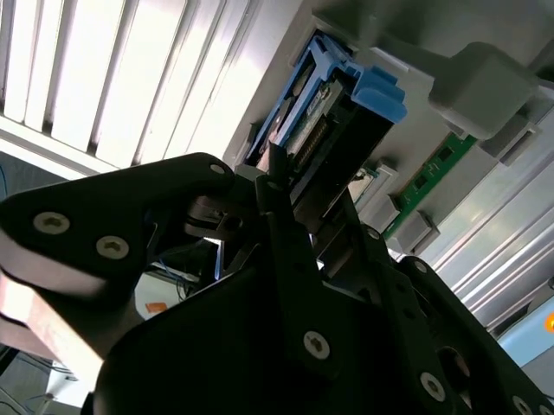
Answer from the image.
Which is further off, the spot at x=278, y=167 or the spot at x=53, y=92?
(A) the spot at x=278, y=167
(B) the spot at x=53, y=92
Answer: B
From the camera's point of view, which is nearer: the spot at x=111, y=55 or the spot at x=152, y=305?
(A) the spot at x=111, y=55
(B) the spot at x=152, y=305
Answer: A
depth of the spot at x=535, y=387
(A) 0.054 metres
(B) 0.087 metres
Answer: B
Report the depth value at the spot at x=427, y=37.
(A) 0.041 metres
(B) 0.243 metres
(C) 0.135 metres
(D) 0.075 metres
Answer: B
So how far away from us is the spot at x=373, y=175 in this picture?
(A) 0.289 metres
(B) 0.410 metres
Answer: A
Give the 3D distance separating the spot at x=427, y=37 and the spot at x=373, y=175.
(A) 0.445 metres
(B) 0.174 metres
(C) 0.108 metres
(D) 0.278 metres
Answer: C
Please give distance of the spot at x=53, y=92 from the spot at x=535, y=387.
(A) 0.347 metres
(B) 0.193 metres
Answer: A
